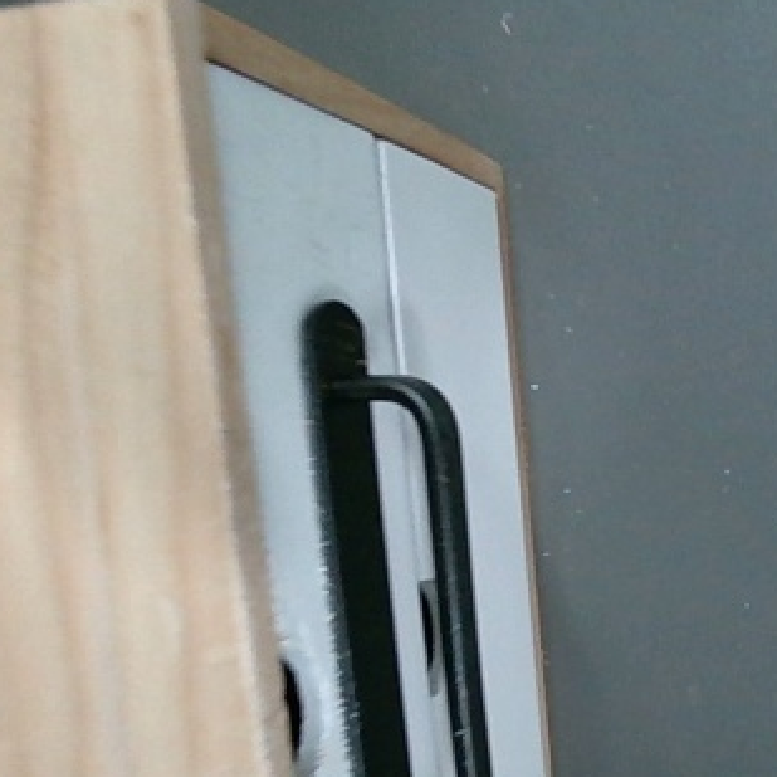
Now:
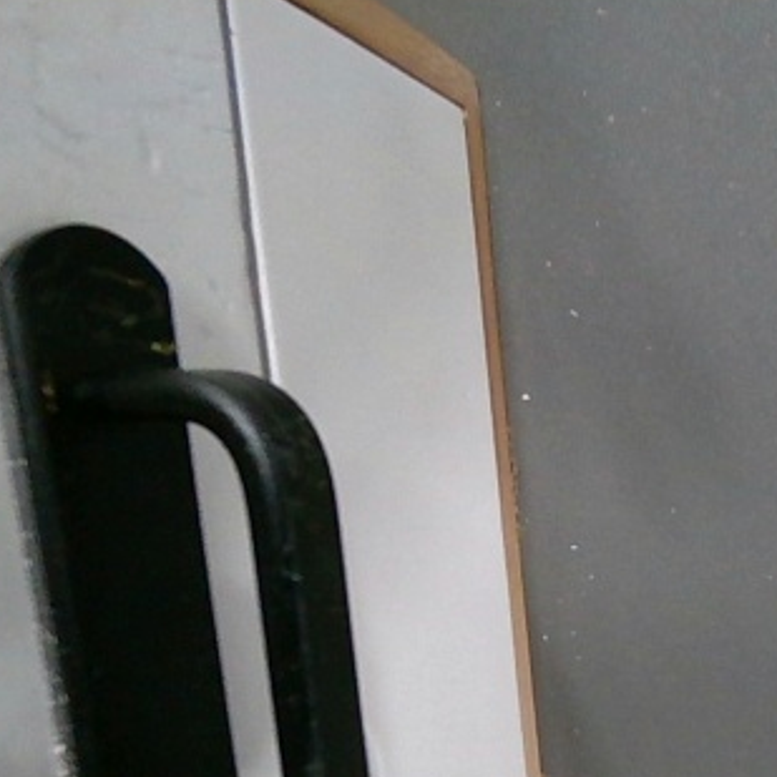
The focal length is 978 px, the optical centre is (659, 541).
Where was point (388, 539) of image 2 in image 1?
hidden
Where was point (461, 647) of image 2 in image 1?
[497, 555]
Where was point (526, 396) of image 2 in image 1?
[536, 386]
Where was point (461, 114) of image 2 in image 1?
[494, 195]
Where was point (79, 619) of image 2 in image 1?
[332, 504]
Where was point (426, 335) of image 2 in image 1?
[475, 347]
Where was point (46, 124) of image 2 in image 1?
[315, 248]
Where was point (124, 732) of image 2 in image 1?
[350, 566]
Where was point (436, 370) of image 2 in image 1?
[481, 371]
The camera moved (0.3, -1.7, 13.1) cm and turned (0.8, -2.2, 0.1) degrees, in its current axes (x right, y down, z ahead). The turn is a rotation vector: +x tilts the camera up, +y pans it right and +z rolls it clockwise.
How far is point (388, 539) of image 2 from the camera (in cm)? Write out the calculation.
Match in image 1: hidden, so can't triangulate
Estimated depth ≈ 21.9 cm
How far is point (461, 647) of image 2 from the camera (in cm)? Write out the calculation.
Match in image 1: (497, 555)
Lens distortion: small
Without the rotation = (497, 555) rotated by (-0.8, 2.2, -0.1) degrees = (535, 569)
Parallax in y = 569 - 647 = -78 px
Pixels from centre = 569 - 541 = 28 px
Depth = (focal length · move down - pixels from centre · move ahead) / parallax = (978 · (-1.7) - 28 · 13.1) / (-78) = (-1662.6 - 366.8) / (-78) = -2029.4 / (-78) = 26.0 cm
